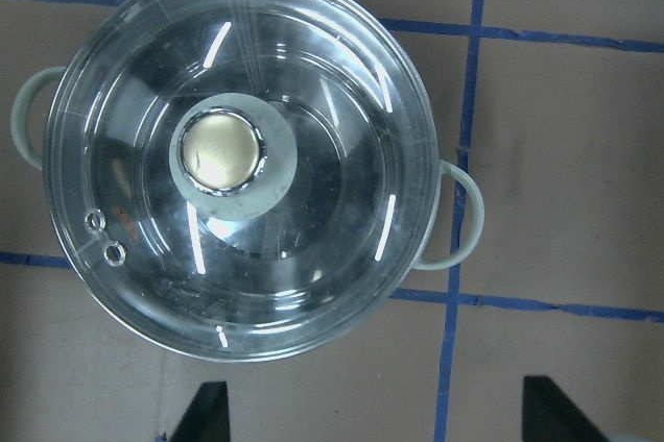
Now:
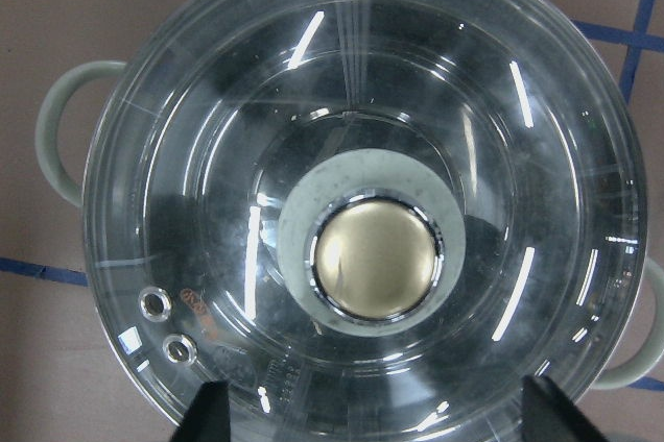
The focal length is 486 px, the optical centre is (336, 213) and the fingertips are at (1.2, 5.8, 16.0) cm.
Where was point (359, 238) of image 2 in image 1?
[208, 134]
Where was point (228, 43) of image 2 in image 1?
[147, 42]
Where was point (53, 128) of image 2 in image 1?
[23, 118]
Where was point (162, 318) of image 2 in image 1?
[100, 229]
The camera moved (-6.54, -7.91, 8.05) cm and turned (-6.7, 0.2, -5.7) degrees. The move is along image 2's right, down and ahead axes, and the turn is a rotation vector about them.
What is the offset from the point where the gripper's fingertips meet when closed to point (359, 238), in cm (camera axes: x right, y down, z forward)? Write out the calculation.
In image 1: (208, 134)
Lens distortion: small
Corrected for the turn = (208, 134) rotated by (6.7, -0.2, 5.7) degrees = (214, 61)
Parallax in y = 61 − 238 = -177 px
Pixels from centre = 61 − 213 = -152 px
Depth = (focal length × move down − pixels from centre × move ahead) / parallax = (486 × (-7.91) − (-152) × 8.05) / (-177) = (-3844.26 − (-1223.6)) / (-177) = -2620.66 / (-177) = 14.8 cm
Right of the camera = (x − centre x) × depth / focal length = (359 − 336) × 14.8 / 486 = 0.7 cm
Down from the camera = (y − centre y) × depth / focal length = (238 − 213) × 14.8 / 486 = 0.8 cm
Offset = (right, down, depth) − fingertips = (0.7, 0.8, 14.8) − (1.2, 5.8, 16.0) = (-0.5, -5.0, -1.2) cm
Between the fingers? no
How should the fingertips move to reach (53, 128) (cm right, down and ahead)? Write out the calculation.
In image 1: (23, 118)
Lens distortion: small
Corrected for the turn = (23, 118) rotated by (6.7, -0.2, 5.7) degrees = (24, 25)
Parallax in y = 25 − 128 = -103 px
Pixels from centre = 25 − 213 = -188 px
Depth = (focal length × move down − pixels from centre × move ahead) / parallax = (486 × (-7.91) − (-188) × 8.05) / (-103) = (-3844.26 − (-1513.4)) / (-103) = -2330.86 / (-103) = 22.6 cm
Right of the camera = (x − centre x) × depth / focal length = (53 − 336) × 22.6 / 486 = -13.2 cm
Down from the camera = (y − centre y) × depth / focal length = (128 − 213) × 22.6 / 486 = -4.0 cm
Offset = (right, down, depth) − fingertips = (-13.2, -4.0, 22.6) − (1.2, 5.8, 16.0) = (-14.4, -9.8, 6.6) cm
Between the fingers? no
